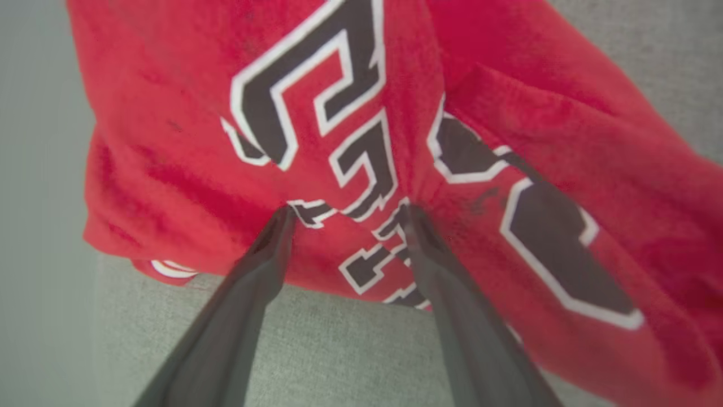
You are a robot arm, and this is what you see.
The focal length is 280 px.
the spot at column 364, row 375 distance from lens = 12 centimeters
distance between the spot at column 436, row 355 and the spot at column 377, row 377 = 3 centimeters
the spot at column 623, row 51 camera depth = 9 centimeters
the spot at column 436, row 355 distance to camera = 11 centimeters
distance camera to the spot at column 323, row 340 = 13 centimeters
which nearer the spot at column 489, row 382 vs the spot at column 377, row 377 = The spot at column 489, row 382
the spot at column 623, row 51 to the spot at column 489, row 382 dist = 12 centimeters
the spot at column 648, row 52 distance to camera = 9 centimeters
